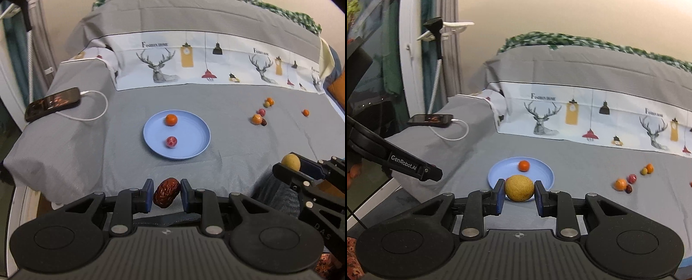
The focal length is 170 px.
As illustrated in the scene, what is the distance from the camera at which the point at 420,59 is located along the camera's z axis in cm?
93.1

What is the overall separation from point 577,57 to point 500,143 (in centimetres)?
58.2

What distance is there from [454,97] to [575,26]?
0.80 meters

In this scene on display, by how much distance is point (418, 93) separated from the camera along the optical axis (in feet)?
3.50

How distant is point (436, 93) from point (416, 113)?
0.990ft

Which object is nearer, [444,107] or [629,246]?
[629,246]

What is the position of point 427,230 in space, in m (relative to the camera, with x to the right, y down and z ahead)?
(-0.037, 0.036, 0.053)

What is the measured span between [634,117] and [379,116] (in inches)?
79.34

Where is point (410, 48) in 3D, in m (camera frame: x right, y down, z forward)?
(-0.799, -0.681, 0.894)

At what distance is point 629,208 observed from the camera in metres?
0.37

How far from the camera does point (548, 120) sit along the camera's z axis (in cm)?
83.6

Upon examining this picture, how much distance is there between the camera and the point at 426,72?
3.158ft

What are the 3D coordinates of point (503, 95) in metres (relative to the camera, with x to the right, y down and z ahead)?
(-0.084, -0.237, 0.869)

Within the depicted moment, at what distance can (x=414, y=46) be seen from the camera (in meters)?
0.89

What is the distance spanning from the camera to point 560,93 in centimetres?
81.7

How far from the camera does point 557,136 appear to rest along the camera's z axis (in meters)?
0.77

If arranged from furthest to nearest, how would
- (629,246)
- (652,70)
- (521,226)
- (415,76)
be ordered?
(415,76) → (652,70) → (521,226) → (629,246)

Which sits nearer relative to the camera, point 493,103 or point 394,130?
point 493,103

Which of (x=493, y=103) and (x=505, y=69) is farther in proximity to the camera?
(x=505, y=69)

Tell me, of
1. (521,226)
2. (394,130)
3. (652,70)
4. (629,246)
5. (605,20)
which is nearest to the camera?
(629,246)

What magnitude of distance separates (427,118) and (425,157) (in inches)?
7.08

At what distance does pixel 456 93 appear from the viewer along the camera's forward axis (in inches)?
45.63

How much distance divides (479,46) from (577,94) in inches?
30.66
